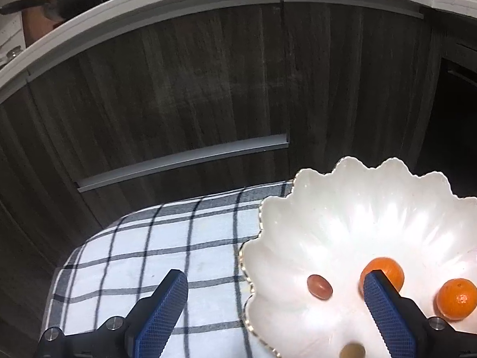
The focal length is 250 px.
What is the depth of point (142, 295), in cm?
25.1
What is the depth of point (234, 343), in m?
0.216
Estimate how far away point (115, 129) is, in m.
0.467
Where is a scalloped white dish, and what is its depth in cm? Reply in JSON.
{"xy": [380, 205], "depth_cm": 30.0}
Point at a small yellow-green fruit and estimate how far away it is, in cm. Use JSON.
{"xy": [353, 354], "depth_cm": 19.1}
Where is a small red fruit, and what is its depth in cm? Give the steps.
Pixel: (320, 286)
Edges: (308, 276), (330, 298)
Apparent size = √((330 - 308)² + (298 - 276)²) = 31 px
Real size ≈ 3.1 cm
Distance = focal length · real size / apparent size = 250 · 3.1 / 31 = 25.0 cm
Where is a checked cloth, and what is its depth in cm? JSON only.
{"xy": [181, 238], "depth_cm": 31.0}
